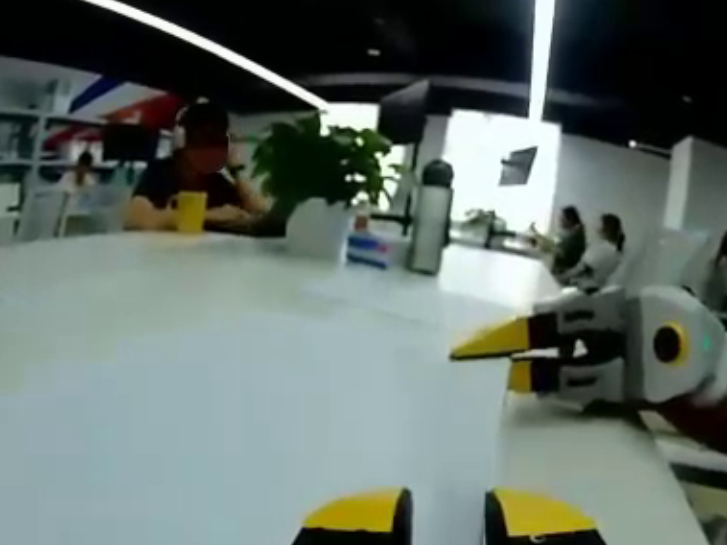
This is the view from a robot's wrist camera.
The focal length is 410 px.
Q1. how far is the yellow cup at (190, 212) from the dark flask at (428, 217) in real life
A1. Approx. 0.706 metres.

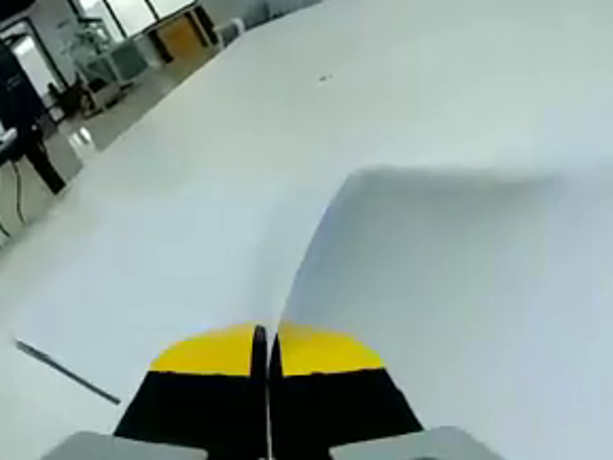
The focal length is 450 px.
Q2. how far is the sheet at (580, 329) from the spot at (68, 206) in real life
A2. Approx. 0.720 metres.

